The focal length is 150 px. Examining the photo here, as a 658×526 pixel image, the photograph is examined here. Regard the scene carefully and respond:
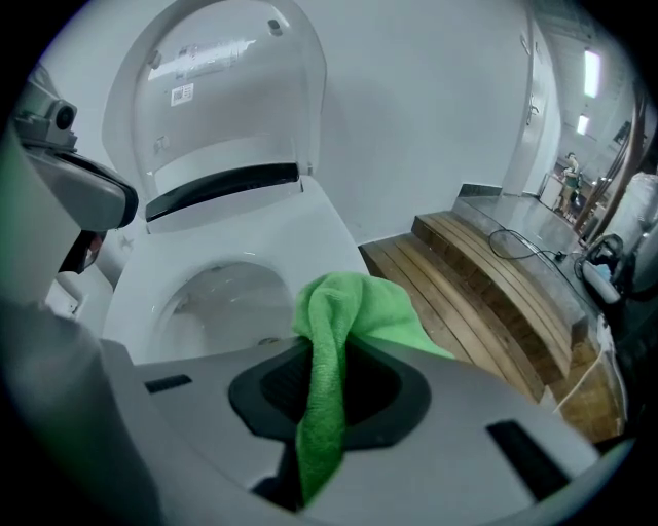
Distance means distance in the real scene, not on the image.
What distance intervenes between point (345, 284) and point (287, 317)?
0.273 m

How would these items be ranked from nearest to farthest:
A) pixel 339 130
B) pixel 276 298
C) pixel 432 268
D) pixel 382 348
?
pixel 382 348 → pixel 276 298 → pixel 339 130 → pixel 432 268

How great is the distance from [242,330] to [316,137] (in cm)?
43.4

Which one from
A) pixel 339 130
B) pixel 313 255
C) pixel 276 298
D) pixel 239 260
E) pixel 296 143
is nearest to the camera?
pixel 313 255

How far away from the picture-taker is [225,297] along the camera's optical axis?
0.301m

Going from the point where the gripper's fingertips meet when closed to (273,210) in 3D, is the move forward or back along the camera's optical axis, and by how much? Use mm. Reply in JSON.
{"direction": "forward", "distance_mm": 117}

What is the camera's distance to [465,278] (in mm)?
555

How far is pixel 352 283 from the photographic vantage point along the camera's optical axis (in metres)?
0.108

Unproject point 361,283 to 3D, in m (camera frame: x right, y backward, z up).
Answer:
(0.022, -0.109, -0.016)

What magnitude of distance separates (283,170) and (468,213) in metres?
1.035

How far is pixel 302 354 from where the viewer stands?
7.9cm

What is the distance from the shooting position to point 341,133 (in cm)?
40.4

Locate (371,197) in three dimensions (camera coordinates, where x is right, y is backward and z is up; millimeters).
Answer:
(165, -598, 258)

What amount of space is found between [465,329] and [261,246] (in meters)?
0.656

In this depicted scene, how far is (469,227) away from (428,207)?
270 millimetres

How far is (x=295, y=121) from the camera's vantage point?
0.770 feet

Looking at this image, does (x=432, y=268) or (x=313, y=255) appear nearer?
(x=313, y=255)

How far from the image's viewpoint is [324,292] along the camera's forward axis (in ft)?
0.338

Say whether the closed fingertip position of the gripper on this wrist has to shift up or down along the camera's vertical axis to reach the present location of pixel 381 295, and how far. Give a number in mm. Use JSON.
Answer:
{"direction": "up", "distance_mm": 28}

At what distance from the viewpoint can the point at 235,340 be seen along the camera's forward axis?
0.307 metres

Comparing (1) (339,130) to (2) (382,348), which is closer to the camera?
(2) (382,348)

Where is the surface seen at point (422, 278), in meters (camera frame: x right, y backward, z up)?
(0.378, -0.588, -0.078)

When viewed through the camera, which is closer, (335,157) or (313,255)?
(313,255)

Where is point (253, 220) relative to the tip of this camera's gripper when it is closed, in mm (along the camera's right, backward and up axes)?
(-110, -108, 113)

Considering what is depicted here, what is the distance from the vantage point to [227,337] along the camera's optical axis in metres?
0.297

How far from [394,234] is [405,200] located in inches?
7.60

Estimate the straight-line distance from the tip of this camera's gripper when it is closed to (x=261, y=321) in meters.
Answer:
0.289
